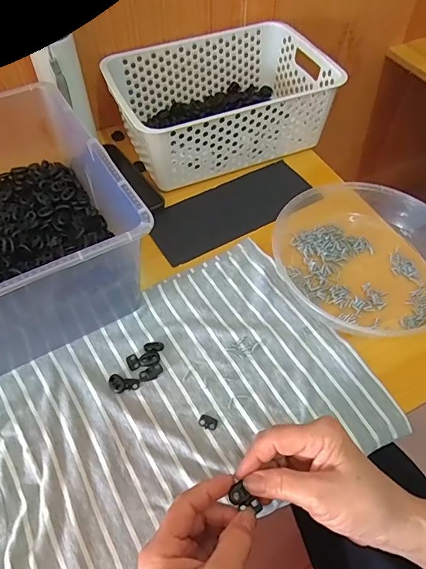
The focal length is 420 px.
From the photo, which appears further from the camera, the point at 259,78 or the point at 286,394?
the point at 259,78

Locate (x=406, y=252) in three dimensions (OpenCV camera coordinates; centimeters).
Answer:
(24.8, -4.1, 54.5)

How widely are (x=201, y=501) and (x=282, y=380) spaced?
0.17m

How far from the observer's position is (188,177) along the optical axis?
606 millimetres

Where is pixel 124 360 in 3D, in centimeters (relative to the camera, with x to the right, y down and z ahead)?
(-9.6, 8.2, 45.9)

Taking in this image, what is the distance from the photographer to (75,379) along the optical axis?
0.45 metres

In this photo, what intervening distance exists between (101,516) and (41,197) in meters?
0.38

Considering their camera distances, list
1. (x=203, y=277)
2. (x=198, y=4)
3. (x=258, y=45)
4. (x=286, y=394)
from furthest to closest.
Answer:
(x=258, y=45) → (x=198, y=4) → (x=203, y=277) → (x=286, y=394)

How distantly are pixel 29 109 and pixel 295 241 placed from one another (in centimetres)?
38.5

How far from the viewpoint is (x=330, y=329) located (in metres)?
0.48

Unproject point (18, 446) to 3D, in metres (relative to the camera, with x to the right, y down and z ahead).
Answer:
(-0.186, 0.155, 0.406)

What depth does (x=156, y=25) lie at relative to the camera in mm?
637

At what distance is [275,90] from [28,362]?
0.61 metres

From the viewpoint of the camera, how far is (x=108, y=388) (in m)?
0.44

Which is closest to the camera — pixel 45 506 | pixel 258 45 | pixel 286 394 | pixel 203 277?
pixel 45 506

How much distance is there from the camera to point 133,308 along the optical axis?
0.49 metres

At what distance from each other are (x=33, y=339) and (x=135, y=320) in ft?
0.37

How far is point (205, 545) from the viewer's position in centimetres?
32.8

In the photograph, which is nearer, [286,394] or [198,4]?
[286,394]

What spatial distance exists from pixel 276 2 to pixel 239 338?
0.57 metres

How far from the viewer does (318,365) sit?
456 millimetres

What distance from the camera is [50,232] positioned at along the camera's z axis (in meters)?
0.53

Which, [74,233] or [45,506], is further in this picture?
[74,233]
